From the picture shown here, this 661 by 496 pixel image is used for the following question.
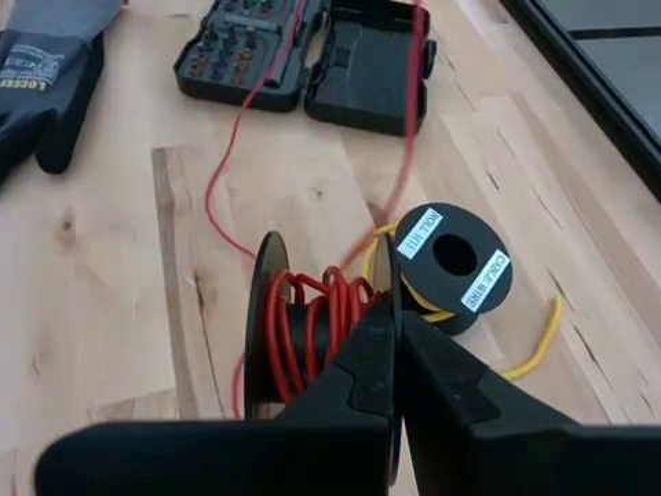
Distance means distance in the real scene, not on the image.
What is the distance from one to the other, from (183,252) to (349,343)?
0.20m

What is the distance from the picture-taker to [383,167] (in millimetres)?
319

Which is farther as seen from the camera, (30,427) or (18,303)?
(18,303)

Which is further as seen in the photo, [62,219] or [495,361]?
[62,219]

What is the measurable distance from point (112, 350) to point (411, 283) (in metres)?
0.15

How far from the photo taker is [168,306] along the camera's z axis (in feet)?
0.81

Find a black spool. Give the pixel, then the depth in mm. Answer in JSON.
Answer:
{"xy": [296, 327], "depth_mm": 119}

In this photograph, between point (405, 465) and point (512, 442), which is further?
point (405, 465)

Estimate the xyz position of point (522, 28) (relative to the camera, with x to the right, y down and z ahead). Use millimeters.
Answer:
(195, -222, 439)

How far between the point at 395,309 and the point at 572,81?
0.39 meters

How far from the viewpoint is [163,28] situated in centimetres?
37.8

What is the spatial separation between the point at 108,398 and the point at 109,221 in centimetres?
10.7

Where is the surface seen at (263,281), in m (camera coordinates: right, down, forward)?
(-0.018, 0.009, 0.123)

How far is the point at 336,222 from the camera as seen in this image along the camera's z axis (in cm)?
28.8

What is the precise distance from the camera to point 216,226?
278mm

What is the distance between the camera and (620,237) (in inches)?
12.03

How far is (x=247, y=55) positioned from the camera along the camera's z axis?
343mm

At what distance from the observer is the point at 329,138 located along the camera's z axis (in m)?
0.33
